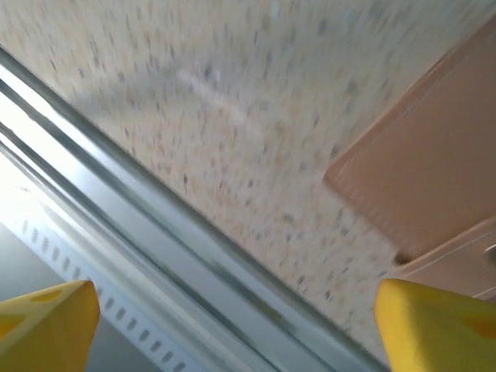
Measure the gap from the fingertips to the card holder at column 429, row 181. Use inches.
The separation between the fingertips and the card holder at column 429, row 181 measures 3.2 in.
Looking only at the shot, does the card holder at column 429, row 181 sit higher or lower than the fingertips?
The card holder at column 429, row 181 is higher in the shot.
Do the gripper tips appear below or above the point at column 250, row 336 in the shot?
In the shot, the gripper tips are above the point at column 250, row 336.
